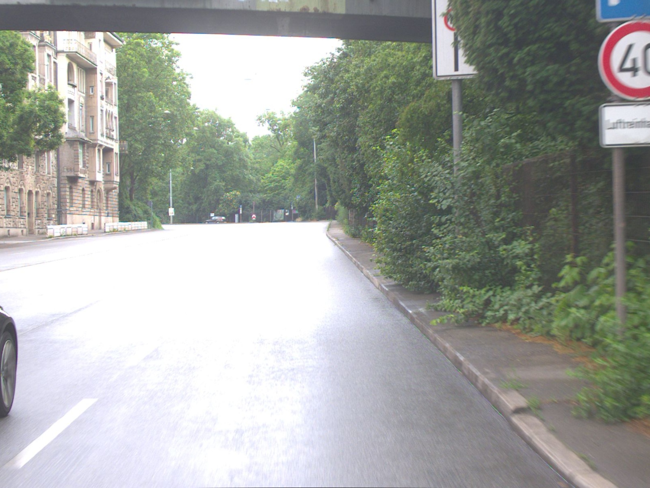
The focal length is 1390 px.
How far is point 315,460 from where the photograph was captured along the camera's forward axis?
879cm

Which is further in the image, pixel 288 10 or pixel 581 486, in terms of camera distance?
pixel 288 10

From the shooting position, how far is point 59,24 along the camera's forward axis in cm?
2287

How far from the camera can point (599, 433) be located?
9.52 m

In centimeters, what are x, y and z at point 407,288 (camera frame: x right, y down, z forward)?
(150, 80, 2532)

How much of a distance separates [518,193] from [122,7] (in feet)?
23.9

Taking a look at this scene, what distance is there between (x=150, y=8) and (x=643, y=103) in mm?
12264

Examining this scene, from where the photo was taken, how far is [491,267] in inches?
676

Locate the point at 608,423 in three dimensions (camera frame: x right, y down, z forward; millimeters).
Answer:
(1935, 1215, 9525)

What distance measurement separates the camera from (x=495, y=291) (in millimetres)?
17929

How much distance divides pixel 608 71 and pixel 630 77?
373 mm

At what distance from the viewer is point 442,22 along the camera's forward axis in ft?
61.8

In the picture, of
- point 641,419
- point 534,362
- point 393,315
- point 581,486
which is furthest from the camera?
point 393,315

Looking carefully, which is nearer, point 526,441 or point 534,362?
point 526,441

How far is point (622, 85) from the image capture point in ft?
41.3

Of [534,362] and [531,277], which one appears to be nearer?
[534,362]

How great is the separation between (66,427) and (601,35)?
523cm

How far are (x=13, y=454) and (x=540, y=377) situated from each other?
4905mm

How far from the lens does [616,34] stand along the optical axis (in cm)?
1252

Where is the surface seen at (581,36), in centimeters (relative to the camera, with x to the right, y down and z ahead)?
(210, -168, 1141)

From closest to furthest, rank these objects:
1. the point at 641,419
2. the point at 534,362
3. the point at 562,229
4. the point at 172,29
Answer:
1. the point at 641,419
2. the point at 534,362
3. the point at 562,229
4. the point at 172,29

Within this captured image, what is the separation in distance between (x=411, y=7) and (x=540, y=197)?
6.33 metres

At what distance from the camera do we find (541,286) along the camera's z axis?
623 inches
